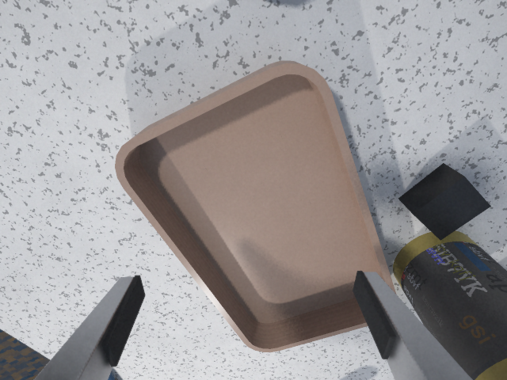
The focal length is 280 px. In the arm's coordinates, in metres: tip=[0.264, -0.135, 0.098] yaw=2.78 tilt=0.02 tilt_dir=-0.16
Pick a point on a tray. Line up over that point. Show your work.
Tray: pixel (261, 205)
Going straight down, the gripper lands at: (251, 191)
Error right in the image ≈ 0.008 m
Error up in the image ≈ -0.012 m
Image right, in the arm's axes = (cos(yaw), sin(yaw)) = (cos(2.78), sin(2.78)) = (-0.935, 0.354)
Image up, in the arm's axes = (-sin(yaw), cos(yaw)) = (-0.354, -0.935)
Move = error right × image right + error up × image up = 0.008 × (-0.935, 0.354) + (-0.012) × (-0.354, -0.935) = (-0.003, 0.014) m
New position = tip + move = (0.264, -0.135) + (-0.003, 0.014) = (0.261, -0.121) m
Length of the move = √((-0.003)² + 0.014²) = 0.014 m
Lined up before moving (within 0.02 m)? 0.014 < 0.02, so yes
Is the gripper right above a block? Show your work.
Block: pixel (444, 201)
Going straight down, the gripper lands at: (251, 191)
Error right in the image ≈ 0.130 m
Error up in the image ≈ 0.002 m
Image right, in the arm's axes = (cos(yaw), sin(yaw)) = (cos(2.78), sin(2.78)) = (-0.935, 0.354)
Image up, in the arm's axes = (-sin(yaw), cos(yaw)) = (-0.354, -0.935)
Move = error right × image right + error up × image up = 0.130 × (-0.935, 0.354) + 0.002 × (-0.354, -0.935) = (-0.122, 0.044) m
New position = tip + move = (0.264, -0.135) + (-0.122, 0.044) = (0.142, -0.091) m
Length of the move = √((-0.122)² + 0.044²) = 0.130 m
Lined up (within 0.02 m)? 0.130 ≥ 0.02, so no
